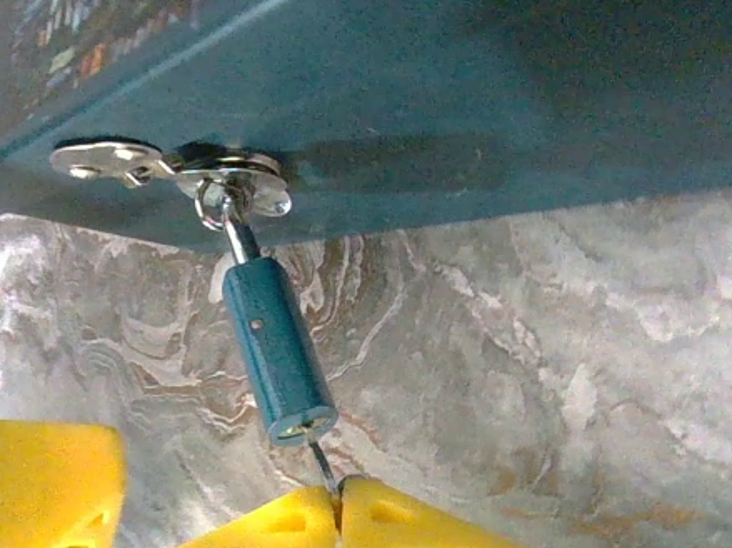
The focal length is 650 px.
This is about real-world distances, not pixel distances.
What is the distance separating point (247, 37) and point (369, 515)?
5.8 centimetres

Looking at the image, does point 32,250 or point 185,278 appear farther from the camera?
point 32,250

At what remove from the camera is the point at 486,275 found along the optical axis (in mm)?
120

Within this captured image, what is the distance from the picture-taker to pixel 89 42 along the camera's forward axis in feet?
0.26

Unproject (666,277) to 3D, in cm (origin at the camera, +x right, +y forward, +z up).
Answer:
(4.4, 9.8, -0.1)

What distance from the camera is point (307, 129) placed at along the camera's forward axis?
83 mm

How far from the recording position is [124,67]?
7.0 cm

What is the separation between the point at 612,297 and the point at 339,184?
0.05 m

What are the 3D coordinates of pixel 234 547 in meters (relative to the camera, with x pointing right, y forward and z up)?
(-0.015, 0.073, -0.031)

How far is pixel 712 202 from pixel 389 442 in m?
0.07

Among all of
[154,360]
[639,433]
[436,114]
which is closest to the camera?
[436,114]

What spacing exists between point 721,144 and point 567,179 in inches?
0.82

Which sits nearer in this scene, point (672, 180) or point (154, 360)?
point (672, 180)

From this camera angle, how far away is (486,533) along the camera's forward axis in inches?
3.00

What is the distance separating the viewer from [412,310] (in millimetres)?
131

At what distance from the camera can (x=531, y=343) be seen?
112 mm

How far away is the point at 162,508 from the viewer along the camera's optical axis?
0.18m

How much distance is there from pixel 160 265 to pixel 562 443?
146 millimetres

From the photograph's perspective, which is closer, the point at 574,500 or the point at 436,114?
the point at 436,114

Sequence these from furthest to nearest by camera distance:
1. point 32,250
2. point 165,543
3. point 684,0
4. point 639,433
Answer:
point 32,250, point 165,543, point 639,433, point 684,0

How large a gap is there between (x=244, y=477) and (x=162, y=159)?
9.6 cm

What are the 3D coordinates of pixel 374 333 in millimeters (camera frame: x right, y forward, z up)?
(2, 138, -13)

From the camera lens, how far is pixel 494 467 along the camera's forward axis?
11.2cm
